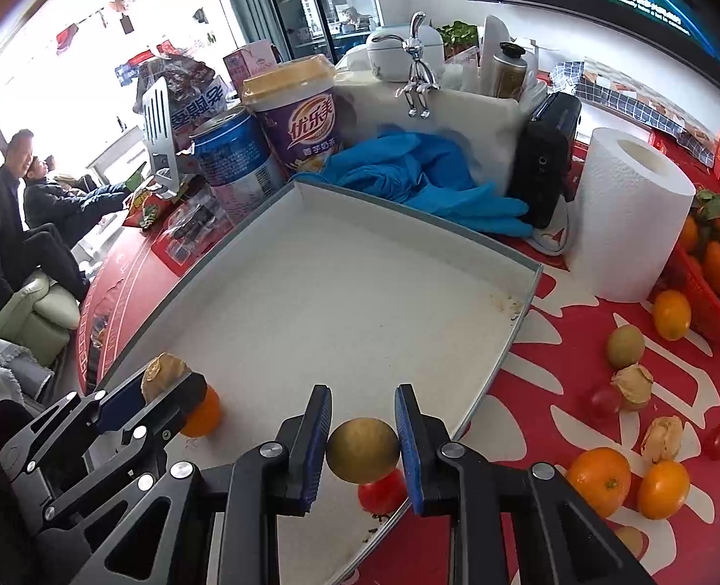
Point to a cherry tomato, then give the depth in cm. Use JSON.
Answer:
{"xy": [382, 492], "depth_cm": 10.6}

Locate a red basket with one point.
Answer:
[713,304]

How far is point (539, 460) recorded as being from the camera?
4.50 inches

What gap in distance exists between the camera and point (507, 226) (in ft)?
0.637

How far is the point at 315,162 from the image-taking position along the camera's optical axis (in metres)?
0.247

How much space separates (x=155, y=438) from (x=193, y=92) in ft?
1.277

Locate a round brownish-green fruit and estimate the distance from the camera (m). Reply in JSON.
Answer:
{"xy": [362, 450], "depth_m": 0.086}

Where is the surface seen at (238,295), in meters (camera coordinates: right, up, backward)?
(-0.095, -0.001, -0.219)

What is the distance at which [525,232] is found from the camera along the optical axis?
194 mm

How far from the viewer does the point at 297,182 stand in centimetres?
24.4

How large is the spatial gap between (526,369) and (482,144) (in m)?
0.156

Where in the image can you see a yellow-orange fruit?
(672, 314)

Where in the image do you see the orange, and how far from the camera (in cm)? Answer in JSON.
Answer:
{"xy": [203, 413], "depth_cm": 14.1}

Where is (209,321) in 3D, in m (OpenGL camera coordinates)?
(-0.116, -0.020, -0.209)

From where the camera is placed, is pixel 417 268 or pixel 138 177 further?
pixel 138 177

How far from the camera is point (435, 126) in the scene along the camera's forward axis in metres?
0.197

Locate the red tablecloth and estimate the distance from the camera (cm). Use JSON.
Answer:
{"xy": [529, 373], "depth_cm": 14.5}

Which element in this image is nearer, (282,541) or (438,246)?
(282,541)

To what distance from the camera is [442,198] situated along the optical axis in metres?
0.193

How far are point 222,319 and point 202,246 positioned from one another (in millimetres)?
111

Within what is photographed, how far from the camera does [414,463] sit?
0.069 meters

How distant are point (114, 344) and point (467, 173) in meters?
0.367

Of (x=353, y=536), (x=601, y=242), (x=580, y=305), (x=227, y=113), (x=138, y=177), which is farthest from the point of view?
(x=138, y=177)
